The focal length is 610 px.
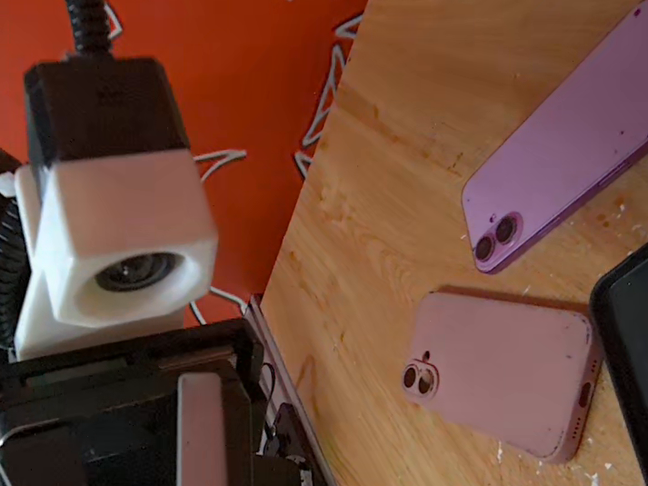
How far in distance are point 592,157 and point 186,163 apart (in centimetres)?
28.9

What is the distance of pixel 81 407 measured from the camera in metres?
0.158

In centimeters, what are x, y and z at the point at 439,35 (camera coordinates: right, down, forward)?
(8.5, -15.0, 54.3)

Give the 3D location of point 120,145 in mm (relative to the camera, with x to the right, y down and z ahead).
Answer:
(-40, -17, 117)

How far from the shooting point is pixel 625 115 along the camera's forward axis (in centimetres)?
34.7

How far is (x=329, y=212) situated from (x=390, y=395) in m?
0.229

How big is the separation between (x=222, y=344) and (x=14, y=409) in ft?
0.228

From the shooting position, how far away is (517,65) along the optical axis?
1.462 feet

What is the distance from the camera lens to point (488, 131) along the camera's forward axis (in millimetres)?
454

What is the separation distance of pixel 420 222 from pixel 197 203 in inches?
15.50

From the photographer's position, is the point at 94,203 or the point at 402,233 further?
the point at 402,233

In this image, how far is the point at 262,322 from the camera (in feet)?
2.494

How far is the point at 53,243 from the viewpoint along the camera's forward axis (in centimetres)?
11.0

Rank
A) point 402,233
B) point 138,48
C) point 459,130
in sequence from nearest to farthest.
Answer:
point 459,130 < point 402,233 < point 138,48

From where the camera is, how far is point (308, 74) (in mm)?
746

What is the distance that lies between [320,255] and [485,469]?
0.319 m

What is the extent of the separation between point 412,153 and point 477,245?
0.143 meters

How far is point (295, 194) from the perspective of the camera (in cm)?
79.6

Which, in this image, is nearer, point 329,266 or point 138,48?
point 329,266

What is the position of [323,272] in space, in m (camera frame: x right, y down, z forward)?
(-0.006, 0.031, 0.635)

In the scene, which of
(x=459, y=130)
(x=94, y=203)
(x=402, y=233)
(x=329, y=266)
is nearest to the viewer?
(x=94, y=203)

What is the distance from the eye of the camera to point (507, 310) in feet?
1.240
